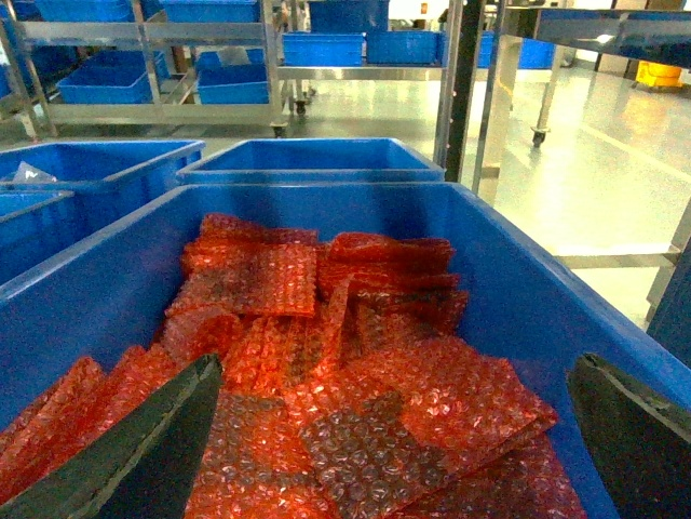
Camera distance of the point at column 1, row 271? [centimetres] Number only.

41

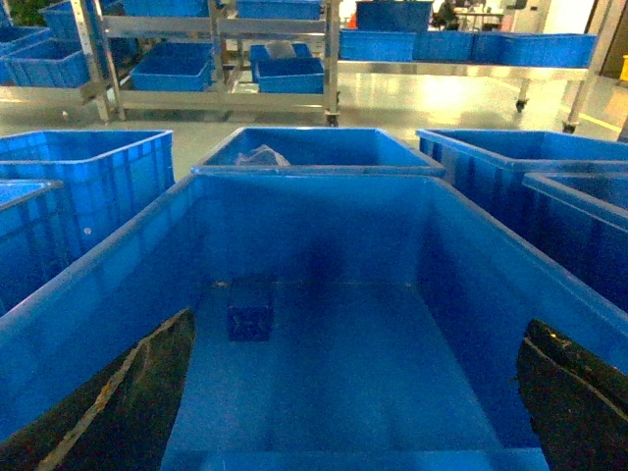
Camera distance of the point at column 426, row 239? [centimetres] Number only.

50

